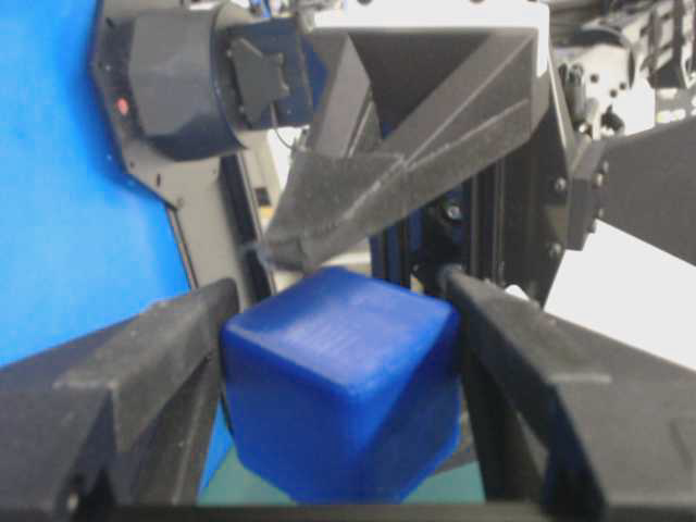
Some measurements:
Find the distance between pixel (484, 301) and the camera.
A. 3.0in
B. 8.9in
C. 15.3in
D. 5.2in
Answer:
D. 5.2in
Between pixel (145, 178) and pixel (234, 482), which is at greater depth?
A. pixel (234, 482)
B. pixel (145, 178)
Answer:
A. pixel (234, 482)
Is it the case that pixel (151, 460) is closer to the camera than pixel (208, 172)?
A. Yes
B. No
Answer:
A. Yes
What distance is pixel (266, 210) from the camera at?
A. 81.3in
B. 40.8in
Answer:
B. 40.8in
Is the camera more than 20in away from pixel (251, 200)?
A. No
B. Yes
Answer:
B. Yes
